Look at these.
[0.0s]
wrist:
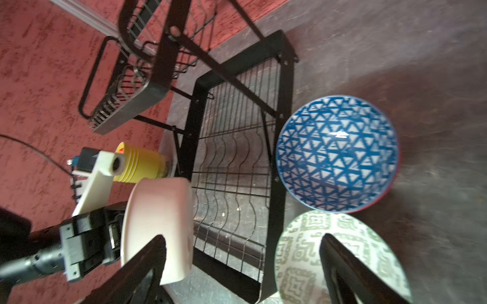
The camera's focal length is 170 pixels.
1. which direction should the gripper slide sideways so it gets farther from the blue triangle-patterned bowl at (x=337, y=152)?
Left
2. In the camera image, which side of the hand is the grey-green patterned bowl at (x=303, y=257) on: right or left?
Right
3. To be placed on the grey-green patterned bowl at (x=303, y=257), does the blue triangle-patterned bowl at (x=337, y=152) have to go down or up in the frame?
Down
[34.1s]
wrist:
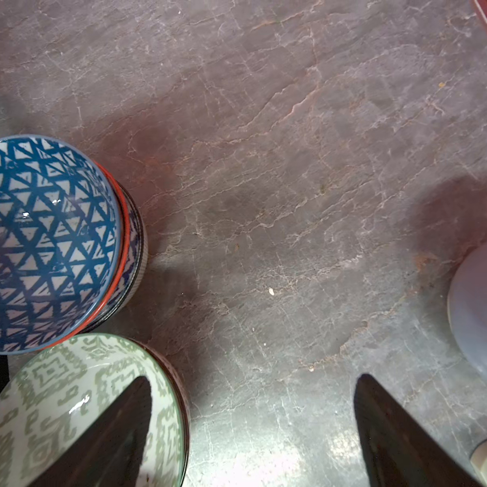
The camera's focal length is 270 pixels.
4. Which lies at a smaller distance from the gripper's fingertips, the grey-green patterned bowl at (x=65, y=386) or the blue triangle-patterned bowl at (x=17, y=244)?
The grey-green patterned bowl
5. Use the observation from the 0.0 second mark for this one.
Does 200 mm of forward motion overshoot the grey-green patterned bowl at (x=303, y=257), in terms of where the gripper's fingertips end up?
Yep
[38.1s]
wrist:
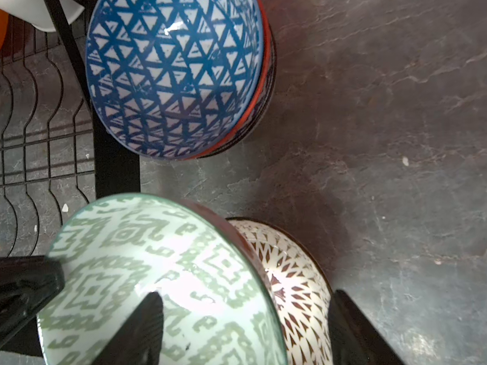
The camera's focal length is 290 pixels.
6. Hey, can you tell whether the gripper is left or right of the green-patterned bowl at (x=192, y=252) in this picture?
Right
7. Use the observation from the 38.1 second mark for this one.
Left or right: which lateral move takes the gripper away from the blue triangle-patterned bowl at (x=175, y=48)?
Right
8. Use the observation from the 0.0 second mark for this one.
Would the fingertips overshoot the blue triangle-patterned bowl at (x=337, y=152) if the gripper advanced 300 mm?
Yep
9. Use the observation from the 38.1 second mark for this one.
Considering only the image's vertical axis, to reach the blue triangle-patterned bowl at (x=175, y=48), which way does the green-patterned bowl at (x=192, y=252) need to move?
Up
